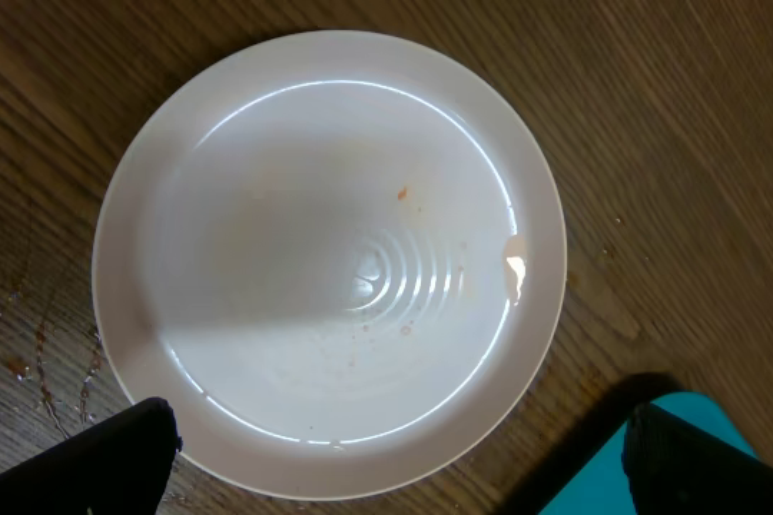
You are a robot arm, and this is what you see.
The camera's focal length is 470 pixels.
gripper pushed 15 cm where it points... still short of the smeared white plate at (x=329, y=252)?

No.

left shift needed to align gripper with the smeared white plate?

Yes.

